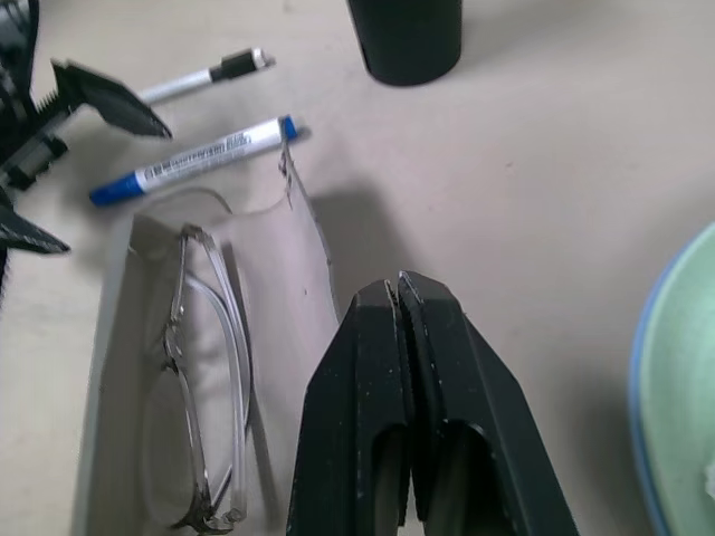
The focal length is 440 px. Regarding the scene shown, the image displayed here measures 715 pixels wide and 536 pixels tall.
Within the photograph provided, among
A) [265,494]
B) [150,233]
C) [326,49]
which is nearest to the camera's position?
[265,494]

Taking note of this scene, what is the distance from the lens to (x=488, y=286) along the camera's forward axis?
17.6 cm

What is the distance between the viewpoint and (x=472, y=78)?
0.804 feet

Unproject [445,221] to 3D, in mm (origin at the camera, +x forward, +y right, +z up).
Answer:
(198, 43, 21)

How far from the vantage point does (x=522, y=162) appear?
205 mm

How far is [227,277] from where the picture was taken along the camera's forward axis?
21.0 centimetres

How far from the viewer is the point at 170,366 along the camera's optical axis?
19.1 cm

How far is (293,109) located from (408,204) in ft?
0.363

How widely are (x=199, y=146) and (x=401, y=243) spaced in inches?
5.96

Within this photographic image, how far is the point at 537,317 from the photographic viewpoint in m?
0.163

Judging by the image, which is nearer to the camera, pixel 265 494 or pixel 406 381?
pixel 406 381

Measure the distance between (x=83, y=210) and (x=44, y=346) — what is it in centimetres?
8.9

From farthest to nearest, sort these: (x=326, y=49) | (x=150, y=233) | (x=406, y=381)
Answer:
(x=326, y=49), (x=150, y=233), (x=406, y=381)

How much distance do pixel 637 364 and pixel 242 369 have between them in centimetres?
14.4

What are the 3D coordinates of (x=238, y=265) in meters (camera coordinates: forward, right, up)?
(0.213, -0.054, 0.002)

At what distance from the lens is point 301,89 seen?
0.277 meters

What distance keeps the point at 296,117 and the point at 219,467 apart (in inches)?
7.63

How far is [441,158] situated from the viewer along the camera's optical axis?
219mm

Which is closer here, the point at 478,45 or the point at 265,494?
the point at 265,494

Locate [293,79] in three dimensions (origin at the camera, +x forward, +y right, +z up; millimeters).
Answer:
(285, -37, 124)

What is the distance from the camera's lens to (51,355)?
0.207 meters

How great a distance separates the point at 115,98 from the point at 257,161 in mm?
79

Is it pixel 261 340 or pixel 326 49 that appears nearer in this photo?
pixel 261 340
